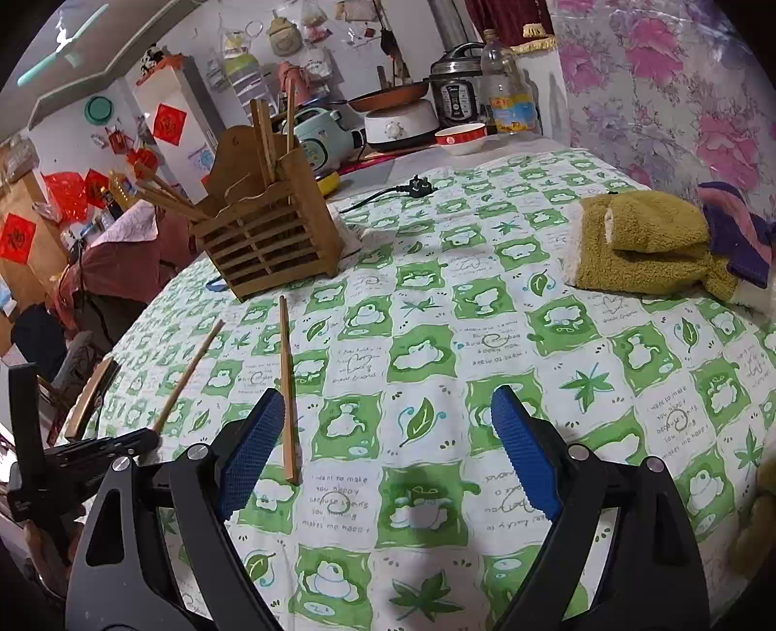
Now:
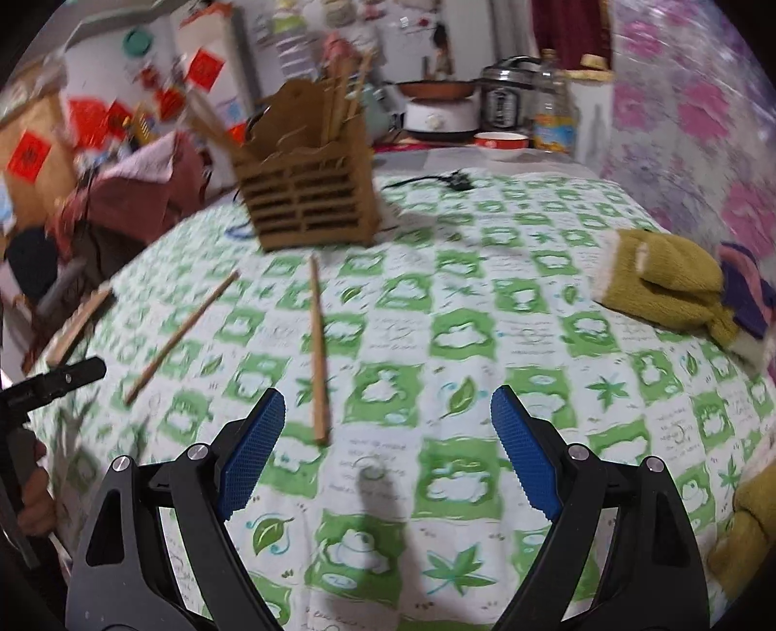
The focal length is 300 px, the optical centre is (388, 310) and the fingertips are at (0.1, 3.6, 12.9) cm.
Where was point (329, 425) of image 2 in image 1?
[299, 464]
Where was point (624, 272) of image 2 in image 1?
[593, 246]
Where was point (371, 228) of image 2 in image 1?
[334, 256]
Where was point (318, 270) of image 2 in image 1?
[287, 310]
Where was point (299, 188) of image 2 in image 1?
[254, 234]
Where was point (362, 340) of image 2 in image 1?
[326, 375]
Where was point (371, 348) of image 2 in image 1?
[334, 383]
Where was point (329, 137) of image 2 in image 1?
[268, 180]
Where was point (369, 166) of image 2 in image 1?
[322, 195]
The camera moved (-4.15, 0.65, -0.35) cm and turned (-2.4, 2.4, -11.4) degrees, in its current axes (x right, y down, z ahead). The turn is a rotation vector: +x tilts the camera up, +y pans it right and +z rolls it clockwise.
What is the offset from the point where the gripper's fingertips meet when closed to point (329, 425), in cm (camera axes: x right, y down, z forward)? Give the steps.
Match in image 1: (299, 464)
Lens distortion: too large to triangulate
Depth ≈ 15.7 cm
Right of the camera ≈ -3.3 cm
Down from the camera ≈ 6.5 cm
Offset = (right, down, depth) − fingertips = (-3.3, 6.5, 15.7) − (0.1, 3.6, 12.9) = (-3.4, 2.9, 2.8) cm
Between the fingers? no
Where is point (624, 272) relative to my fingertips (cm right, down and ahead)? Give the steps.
Match in image 1: (593, 246)
Lens distortion: too large to triangulate
Depth ≈ 18.2 cm
Right of the camera ≈ 18.7 cm
Down from the camera ≈ -3.0 cm
Offset = (right, down, depth) − fingertips = (18.7, -3.0, 18.2) − (0.1, 3.6, 12.9) = (18.6, -6.6, 5.3) cm
Between the fingers? no
